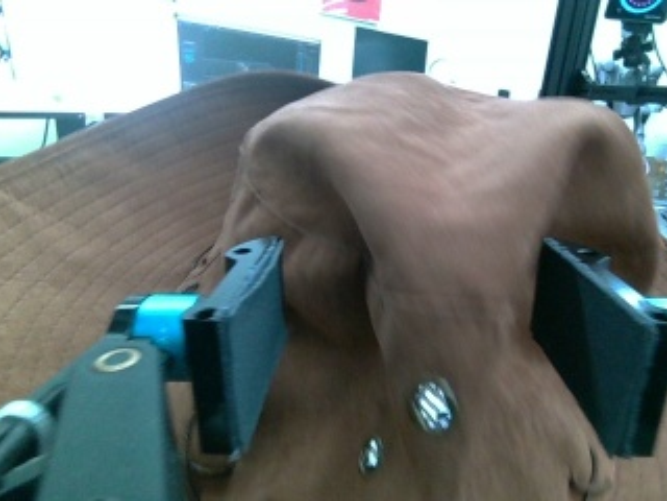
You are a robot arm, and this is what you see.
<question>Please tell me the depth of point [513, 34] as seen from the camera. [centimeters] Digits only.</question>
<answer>345.5</answer>
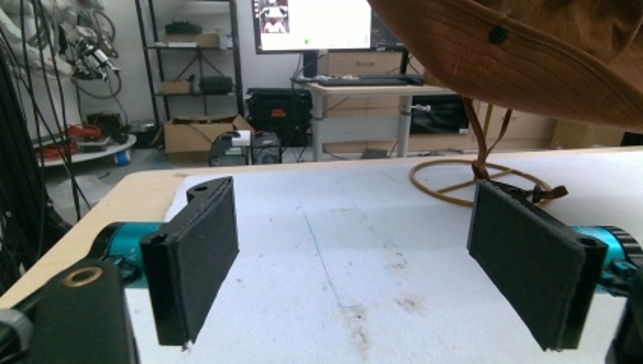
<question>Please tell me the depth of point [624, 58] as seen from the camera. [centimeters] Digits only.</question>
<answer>27.7</answer>
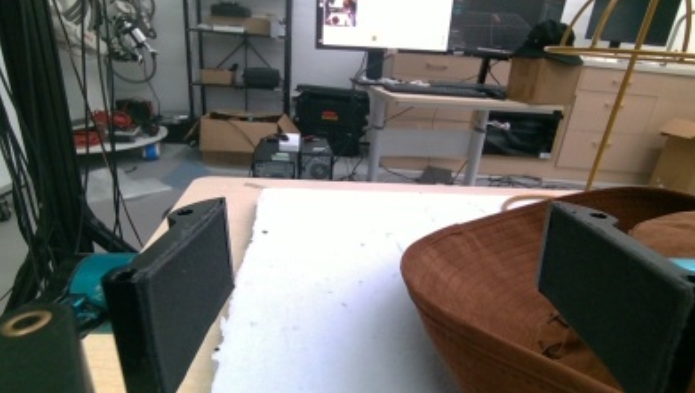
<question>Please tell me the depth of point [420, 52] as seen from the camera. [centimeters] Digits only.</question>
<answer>177.2</answer>
